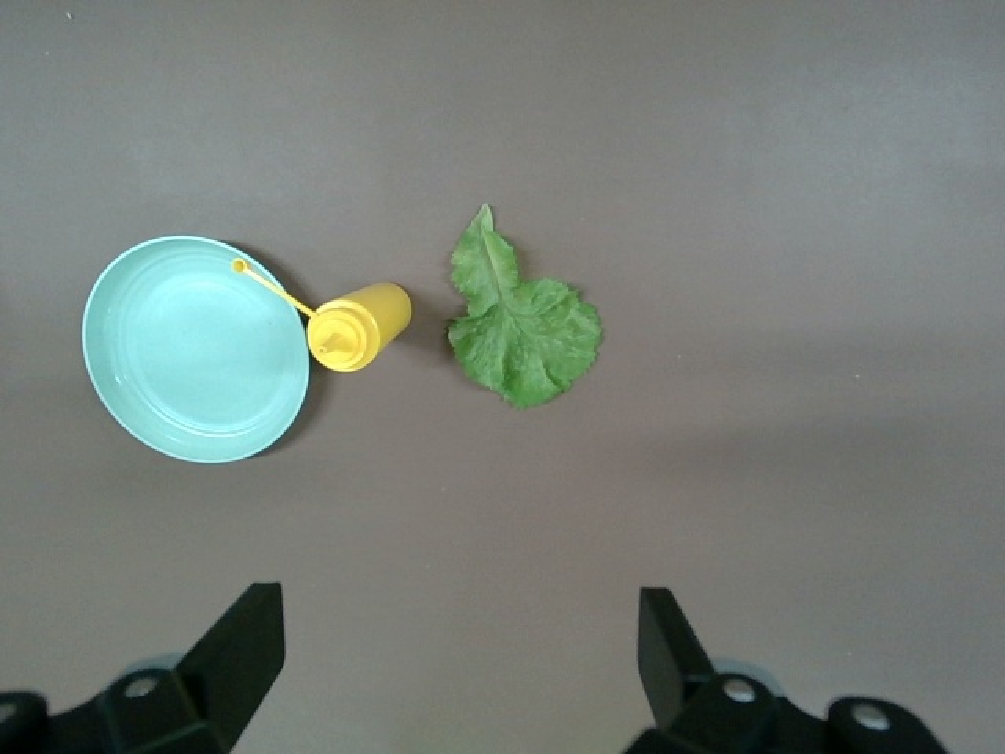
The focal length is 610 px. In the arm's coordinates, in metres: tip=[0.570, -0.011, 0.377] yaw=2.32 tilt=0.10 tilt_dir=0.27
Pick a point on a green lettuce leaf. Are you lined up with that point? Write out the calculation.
Green lettuce leaf: pixel (525, 341)
Going straight down, the gripper lands at: (509, 361)
Error right in the image ≈ 0.013 m
Error up in the image ≈ 0.017 m
Image right, in the arm's axes = (cos(yaw), sin(yaw)) = (cos(2.32), sin(2.32)) = (-0.681, 0.732)
Image up, in the arm's axes = (-sin(yaw), cos(yaw)) = (-0.732, -0.681)
Move = error right × image right + error up × image up = 0.013 × (-0.681, 0.732) + 0.017 × (-0.732, -0.681) = (-0.021, -0.002) m
New position = tip + move = (0.570, -0.011) + (-0.021, -0.002) = (0.549, -0.013) m
Distance to move = √((-0.021)² + (-0.002)²) = 0.021 m
Lined up (within 0.02 m)? 0.021 ≥ 0.02, so no
